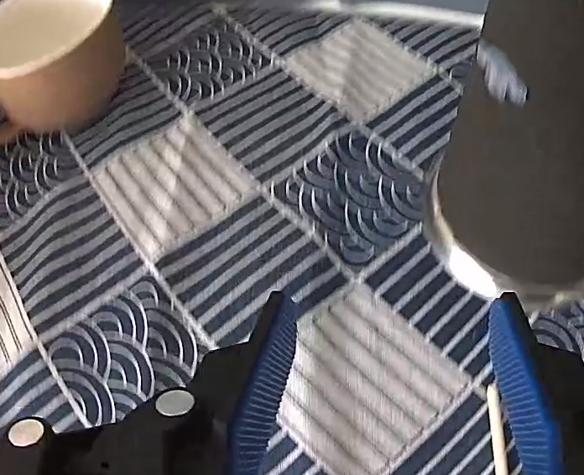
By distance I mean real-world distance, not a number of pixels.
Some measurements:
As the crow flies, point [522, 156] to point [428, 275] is ninety millimetres.
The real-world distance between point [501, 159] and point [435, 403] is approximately one hundred eleven millimetres.
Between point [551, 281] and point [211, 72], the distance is two hundred forty-six millimetres.
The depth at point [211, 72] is three hundred thirty-one millimetres.
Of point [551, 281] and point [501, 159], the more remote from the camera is point [551, 281].
